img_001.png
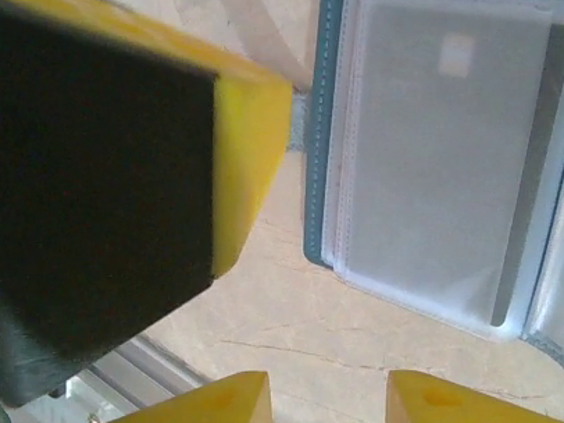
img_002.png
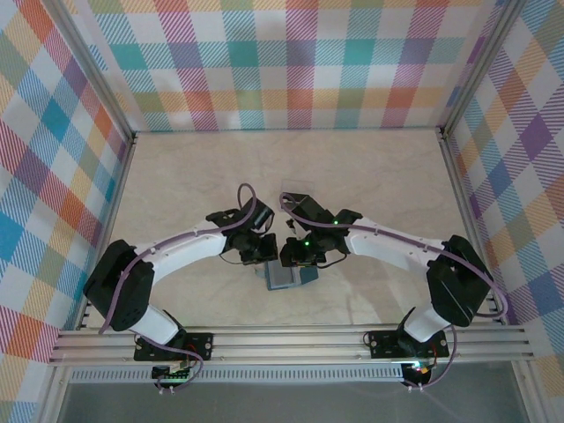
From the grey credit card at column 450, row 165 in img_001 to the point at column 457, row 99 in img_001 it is 0.7 in.
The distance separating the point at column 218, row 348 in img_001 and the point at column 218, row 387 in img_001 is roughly 7.0 in.
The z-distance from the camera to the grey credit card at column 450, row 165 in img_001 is 5.9 in.
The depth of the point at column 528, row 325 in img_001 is 6.2 in.
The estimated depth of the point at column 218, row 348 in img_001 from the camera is 10.2 in.
